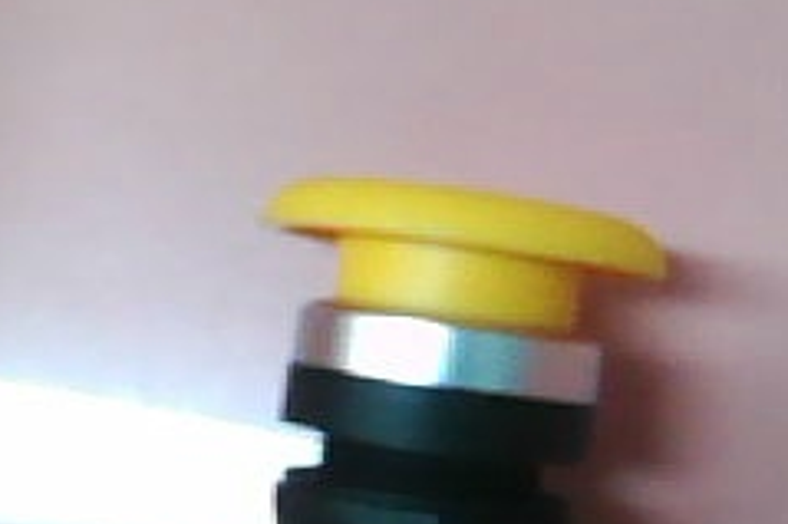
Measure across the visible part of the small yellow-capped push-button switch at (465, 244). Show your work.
Physical size ~ 1.1 cm
Opposite edges: (454, 319), (474, 189)
Size in the image = sqrt((474 - 454)**2 + (319 - 189)**2) = 132 px
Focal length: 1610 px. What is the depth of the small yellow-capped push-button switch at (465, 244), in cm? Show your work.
Distance from the camera = focal length * physical size / size in the image = 1610 * 1.1 / 132 = 13.4 cm
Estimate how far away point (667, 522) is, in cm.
16.8
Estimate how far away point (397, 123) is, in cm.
17.5
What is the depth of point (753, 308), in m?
0.17
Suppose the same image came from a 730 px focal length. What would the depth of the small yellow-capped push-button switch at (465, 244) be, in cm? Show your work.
Distance from the camera = focal length * physical size / size in the image = 730 * 1.1 / 132 = 6.1 cm
